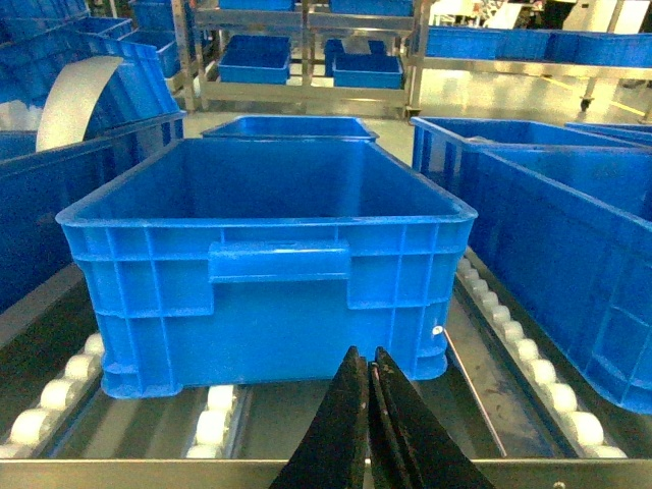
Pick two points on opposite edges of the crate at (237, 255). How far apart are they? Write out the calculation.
Actual size ≈ 29.3 cm
Opposite edges: (77, 266), (467, 240)
Size in pixels = sqrt((467 - 77)^2 + (266 - 240)^2) = 391 px
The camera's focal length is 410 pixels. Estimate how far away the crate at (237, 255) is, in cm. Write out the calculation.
Distance from the camera = focal length * actual size / size in pixels = 410 * 29.3 / 391 = 30.7 cm
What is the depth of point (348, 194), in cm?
72.3
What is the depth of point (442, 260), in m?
0.329
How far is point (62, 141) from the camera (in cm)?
60.2
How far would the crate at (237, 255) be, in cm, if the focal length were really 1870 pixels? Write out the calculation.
Distance from the camera = focal length * actual size / size in pixels = 1870 * 29.3 / 391 = 140.1 cm
